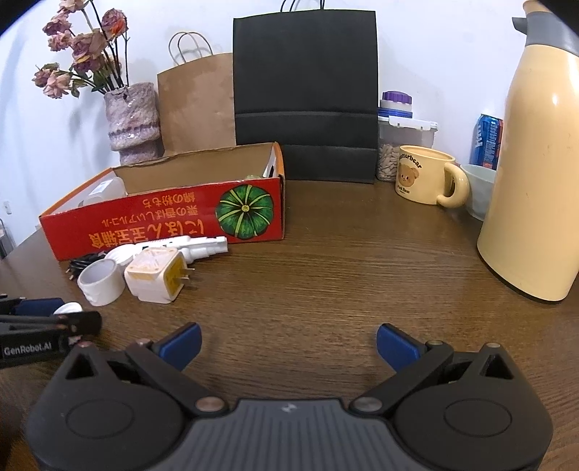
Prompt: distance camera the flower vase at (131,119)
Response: 45.2 centimeters, roughly.

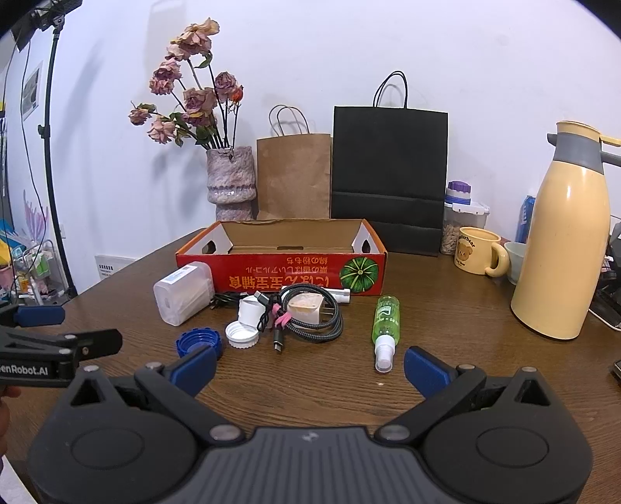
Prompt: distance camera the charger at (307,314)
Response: 35.8 centimeters, roughly.

